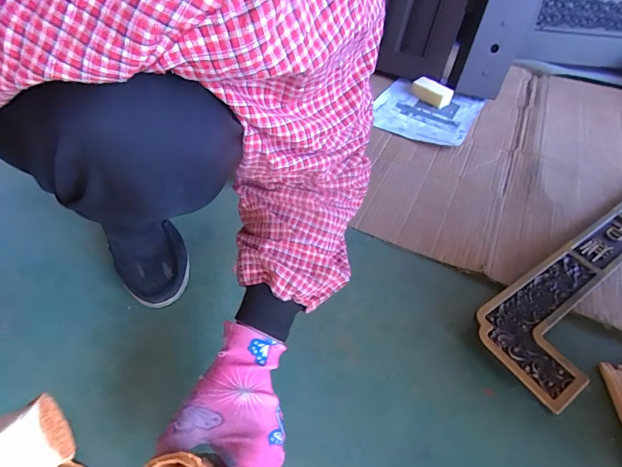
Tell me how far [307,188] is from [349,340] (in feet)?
0.757

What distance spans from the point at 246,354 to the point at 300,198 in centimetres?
13.8

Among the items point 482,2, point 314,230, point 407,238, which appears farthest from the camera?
point 482,2

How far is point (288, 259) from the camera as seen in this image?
341 millimetres

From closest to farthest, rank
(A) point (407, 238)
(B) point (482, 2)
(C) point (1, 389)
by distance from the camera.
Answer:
1. (C) point (1, 389)
2. (A) point (407, 238)
3. (B) point (482, 2)

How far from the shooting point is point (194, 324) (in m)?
0.485

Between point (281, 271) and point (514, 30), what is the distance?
0.751 m

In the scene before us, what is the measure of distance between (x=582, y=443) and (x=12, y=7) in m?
0.592

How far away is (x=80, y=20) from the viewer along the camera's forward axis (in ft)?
0.568

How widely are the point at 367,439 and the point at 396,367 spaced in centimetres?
9.3

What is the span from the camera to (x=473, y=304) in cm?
52.5

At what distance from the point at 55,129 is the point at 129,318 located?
0.325 m

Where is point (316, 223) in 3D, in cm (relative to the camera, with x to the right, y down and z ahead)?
(0.5, -0.9, 34.7)

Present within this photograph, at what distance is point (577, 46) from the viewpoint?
95.9 cm

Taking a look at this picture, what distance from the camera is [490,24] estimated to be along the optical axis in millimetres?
772

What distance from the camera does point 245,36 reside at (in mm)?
178

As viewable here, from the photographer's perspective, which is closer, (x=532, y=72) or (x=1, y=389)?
(x=1, y=389)

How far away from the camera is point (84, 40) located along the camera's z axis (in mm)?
175

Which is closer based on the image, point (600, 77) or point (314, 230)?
point (314, 230)

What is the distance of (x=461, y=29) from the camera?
819 mm

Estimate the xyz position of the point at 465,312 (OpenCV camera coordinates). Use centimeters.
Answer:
(20.5, 10.5, 51.8)

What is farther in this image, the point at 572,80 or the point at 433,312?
the point at 572,80

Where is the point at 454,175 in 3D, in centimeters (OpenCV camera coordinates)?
(25.6, -10.3, 69.6)
